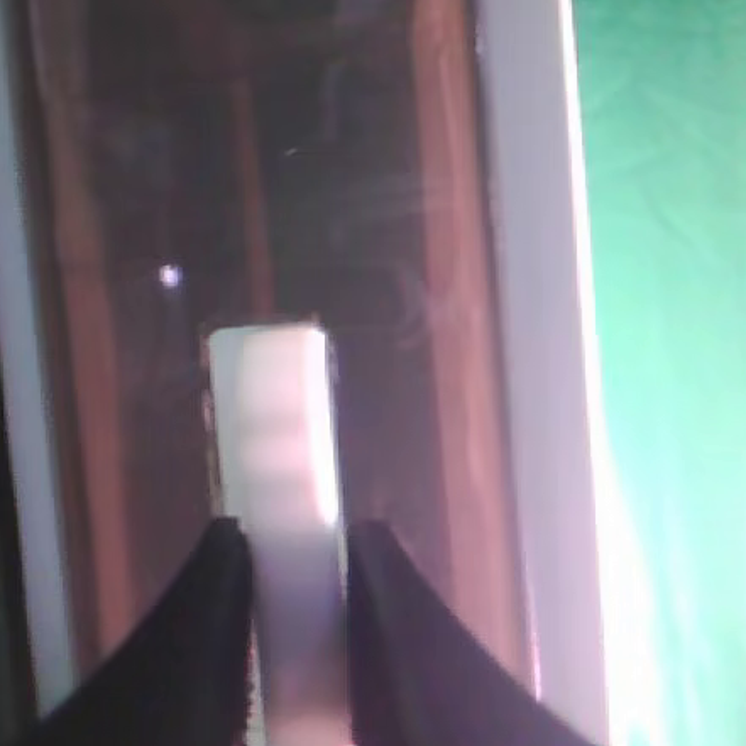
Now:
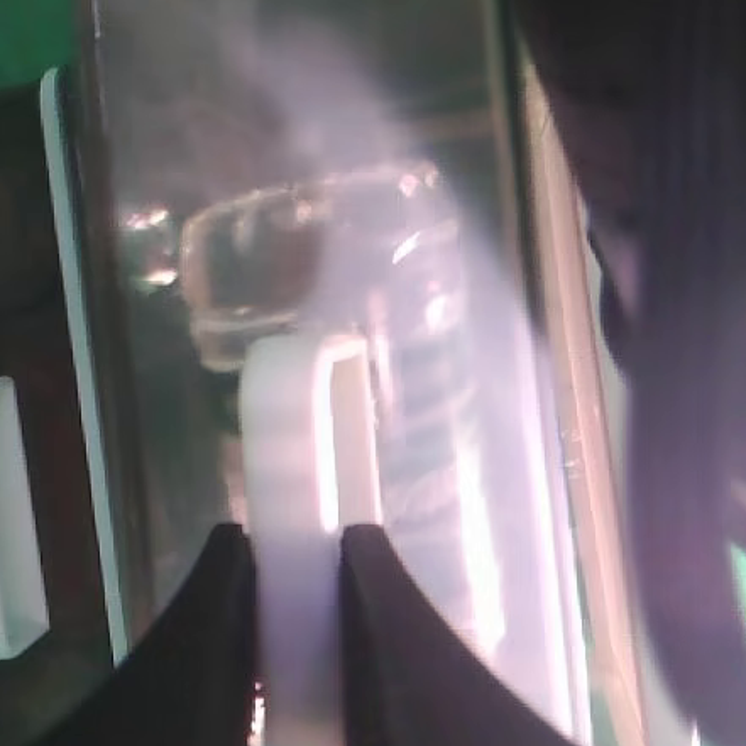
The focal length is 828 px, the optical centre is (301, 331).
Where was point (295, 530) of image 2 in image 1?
moved
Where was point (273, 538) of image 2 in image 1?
moved
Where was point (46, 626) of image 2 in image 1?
out of view
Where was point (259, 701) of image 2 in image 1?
moved
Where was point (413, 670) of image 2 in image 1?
on the gripper
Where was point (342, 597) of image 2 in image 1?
on the gripper
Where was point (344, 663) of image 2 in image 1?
on the gripper
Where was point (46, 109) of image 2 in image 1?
out of view
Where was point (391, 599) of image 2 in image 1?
on the gripper
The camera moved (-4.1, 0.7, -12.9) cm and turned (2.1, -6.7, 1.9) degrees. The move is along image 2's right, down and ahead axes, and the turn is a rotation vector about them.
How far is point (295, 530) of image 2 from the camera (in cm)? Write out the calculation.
Match in image 1: it moved, so can't triangulate
Estimated depth ≈ 10.5 cm
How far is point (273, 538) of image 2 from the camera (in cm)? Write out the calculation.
Match in image 1: it moved, so can't triangulate
Estimated depth ≈ 10.5 cm
